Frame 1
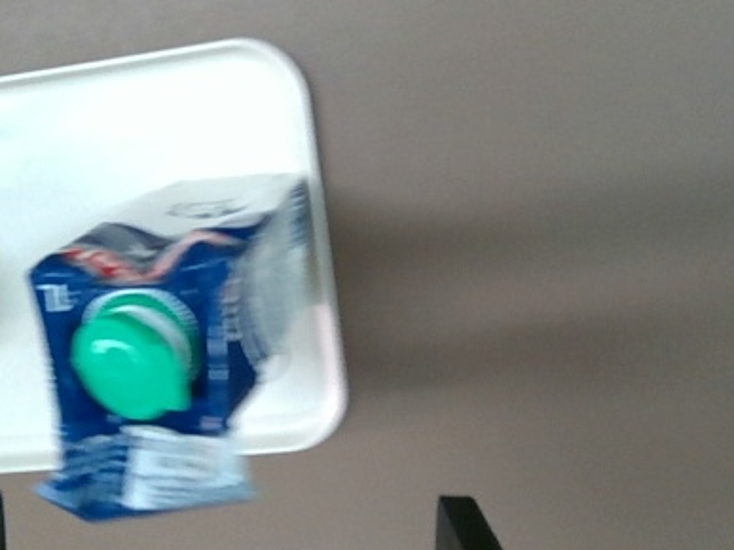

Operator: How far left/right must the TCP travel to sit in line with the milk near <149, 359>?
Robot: 2 centimetres to the left to line up with the milk near <149, 359>.
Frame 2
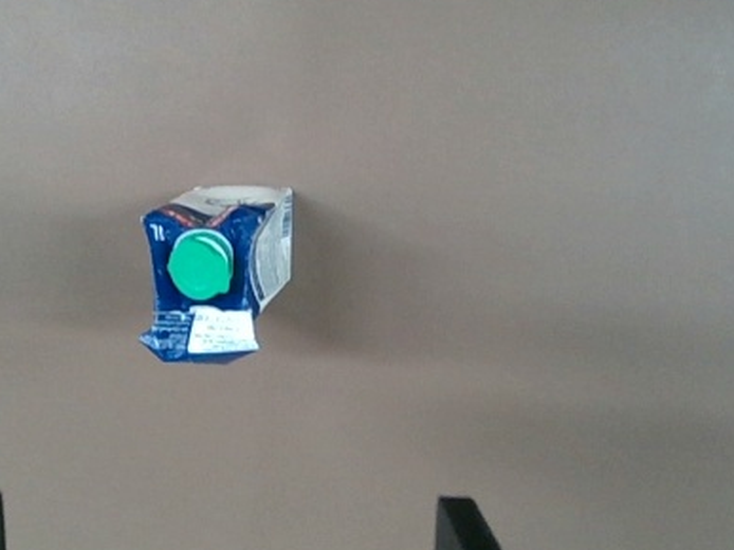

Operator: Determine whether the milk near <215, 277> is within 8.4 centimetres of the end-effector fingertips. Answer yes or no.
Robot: no
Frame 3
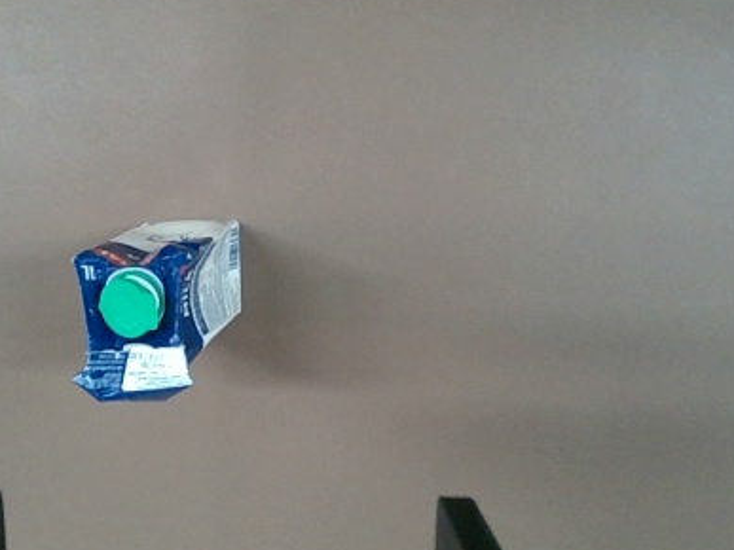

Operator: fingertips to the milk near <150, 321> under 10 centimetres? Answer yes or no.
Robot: no
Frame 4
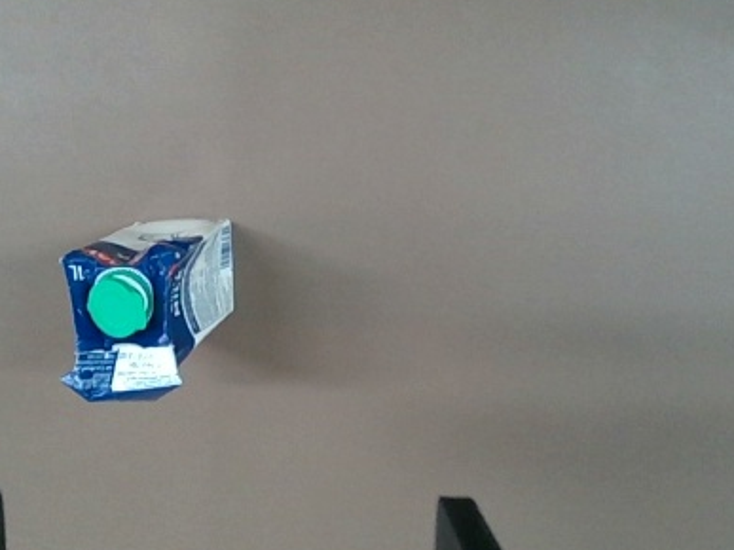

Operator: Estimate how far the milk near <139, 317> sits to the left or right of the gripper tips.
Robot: Just about 6 centimetres to the left.
